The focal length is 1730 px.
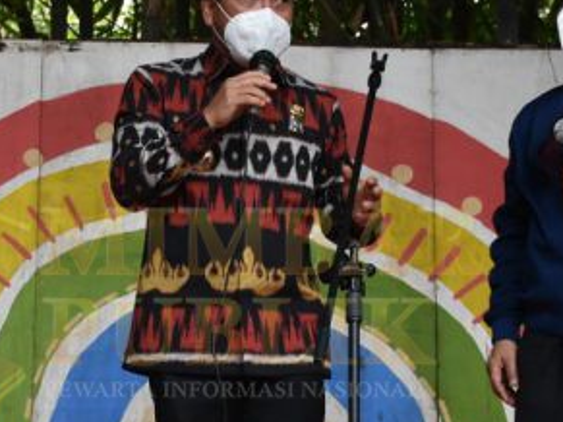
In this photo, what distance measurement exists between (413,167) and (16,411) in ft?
3.81

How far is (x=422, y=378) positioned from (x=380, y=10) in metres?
1.06

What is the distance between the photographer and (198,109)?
321cm

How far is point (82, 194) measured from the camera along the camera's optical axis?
434 cm

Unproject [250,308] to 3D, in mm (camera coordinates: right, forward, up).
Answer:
(-56, 3129, -177)

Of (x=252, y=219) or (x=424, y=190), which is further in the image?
(x=424, y=190)

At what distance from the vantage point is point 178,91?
325 cm

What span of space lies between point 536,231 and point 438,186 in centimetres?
130

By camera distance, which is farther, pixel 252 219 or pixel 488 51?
pixel 488 51

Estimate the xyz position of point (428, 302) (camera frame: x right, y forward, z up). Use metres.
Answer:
(0.36, 4.31, -0.23)

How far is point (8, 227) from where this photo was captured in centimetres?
429

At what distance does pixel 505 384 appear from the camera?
10.1 ft

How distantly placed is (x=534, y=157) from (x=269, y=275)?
516 millimetres

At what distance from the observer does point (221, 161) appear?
319 centimetres

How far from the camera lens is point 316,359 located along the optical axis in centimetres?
310

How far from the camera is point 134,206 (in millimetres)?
3165

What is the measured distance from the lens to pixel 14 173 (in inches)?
170

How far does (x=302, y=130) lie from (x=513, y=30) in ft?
4.98

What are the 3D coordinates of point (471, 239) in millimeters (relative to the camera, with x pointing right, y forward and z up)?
(472, 4339, -71)

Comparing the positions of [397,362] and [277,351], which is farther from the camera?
[397,362]

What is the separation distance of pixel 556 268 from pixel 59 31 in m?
2.39
